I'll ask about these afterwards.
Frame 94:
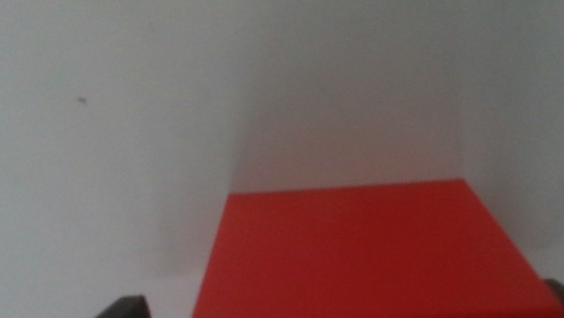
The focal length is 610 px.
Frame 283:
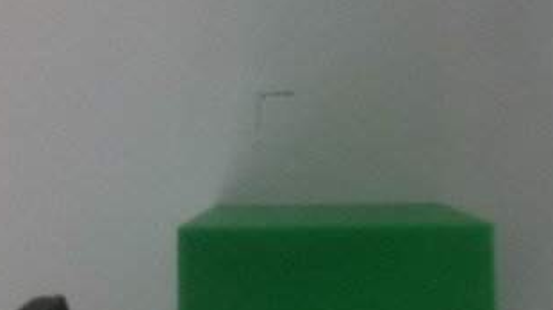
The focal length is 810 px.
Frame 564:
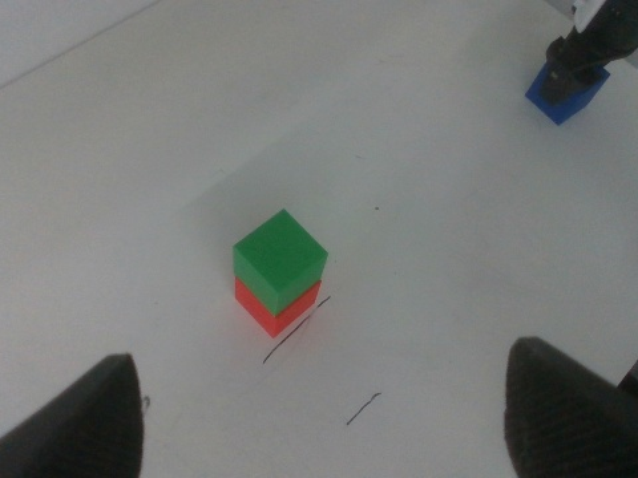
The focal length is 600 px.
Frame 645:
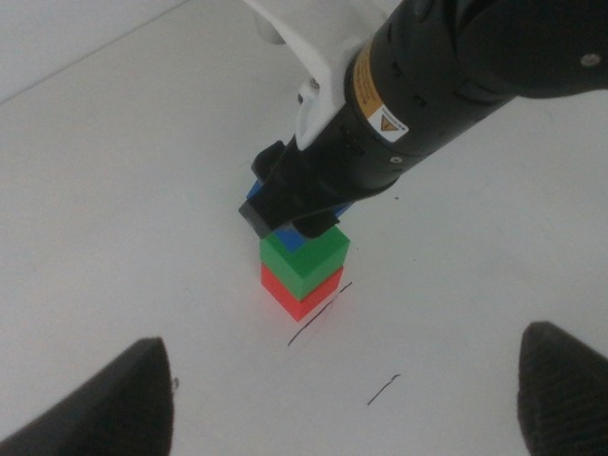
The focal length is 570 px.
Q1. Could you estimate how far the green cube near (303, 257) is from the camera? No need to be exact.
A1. 0.41 metres

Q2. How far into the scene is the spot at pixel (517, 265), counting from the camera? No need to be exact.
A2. 0.55 metres

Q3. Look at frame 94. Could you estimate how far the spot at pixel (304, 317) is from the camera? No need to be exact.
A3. 0.09 metres

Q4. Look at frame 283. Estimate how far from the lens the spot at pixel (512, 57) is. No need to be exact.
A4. 0.17 metres

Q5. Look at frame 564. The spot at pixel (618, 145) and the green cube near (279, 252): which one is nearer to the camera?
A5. the green cube near (279, 252)

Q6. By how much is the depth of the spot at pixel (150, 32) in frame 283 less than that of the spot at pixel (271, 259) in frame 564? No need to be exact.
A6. 0.24 metres

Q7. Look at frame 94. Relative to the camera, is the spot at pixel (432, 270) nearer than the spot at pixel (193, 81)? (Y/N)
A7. Y

